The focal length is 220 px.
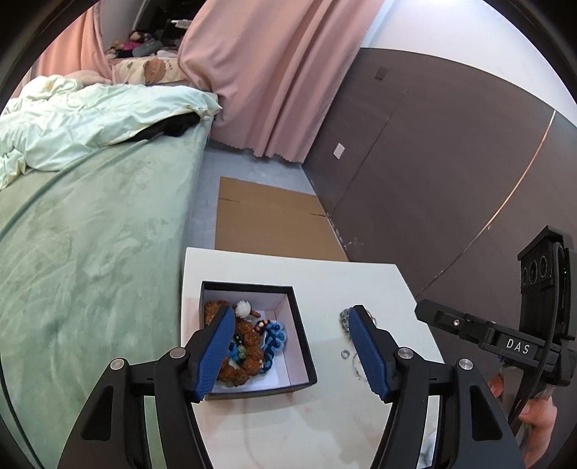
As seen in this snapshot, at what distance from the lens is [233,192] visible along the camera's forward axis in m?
1.218

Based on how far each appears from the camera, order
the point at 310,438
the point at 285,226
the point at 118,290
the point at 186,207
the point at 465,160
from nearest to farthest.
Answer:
the point at 310,438 → the point at 118,290 → the point at 186,207 → the point at 465,160 → the point at 285,226

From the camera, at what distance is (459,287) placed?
596mm

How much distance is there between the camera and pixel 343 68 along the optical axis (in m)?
1.155

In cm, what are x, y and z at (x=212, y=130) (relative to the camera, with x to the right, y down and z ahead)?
(-55.4, -85.8, 133.9)

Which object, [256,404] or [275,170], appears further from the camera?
[275,170]

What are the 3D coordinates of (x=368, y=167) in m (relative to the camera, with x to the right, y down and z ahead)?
(0.417, -0.447, 1.074)

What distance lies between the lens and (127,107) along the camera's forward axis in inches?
17.97

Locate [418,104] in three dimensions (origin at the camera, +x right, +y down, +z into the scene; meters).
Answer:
(0.600, -0.687, 0.748)

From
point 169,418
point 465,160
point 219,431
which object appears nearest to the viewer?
point 169,418

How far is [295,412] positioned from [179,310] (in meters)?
0.188

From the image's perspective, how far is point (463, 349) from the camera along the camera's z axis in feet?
1.737

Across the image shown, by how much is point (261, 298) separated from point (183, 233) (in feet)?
0.651

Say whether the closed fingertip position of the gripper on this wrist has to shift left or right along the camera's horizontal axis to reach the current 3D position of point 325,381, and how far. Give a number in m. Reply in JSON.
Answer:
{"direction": "right", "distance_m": 0.045}

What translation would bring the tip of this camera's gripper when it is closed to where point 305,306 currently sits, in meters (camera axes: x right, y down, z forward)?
(0.023, 0.047, 0.189)

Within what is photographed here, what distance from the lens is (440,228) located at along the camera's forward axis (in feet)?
2.272

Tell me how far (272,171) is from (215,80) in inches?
31.64

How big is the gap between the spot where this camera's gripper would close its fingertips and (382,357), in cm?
6.8

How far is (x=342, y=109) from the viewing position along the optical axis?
4.287 ft

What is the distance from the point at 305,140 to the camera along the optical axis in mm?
1571

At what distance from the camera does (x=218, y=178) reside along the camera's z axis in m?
1.264

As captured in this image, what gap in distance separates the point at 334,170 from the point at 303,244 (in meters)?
0.593

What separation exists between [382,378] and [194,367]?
68 millimetres

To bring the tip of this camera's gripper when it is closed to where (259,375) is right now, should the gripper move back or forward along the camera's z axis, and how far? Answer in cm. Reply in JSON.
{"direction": "forward", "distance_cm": 8.9}

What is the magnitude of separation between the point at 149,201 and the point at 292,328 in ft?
1.079

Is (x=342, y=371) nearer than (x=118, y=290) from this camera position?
No
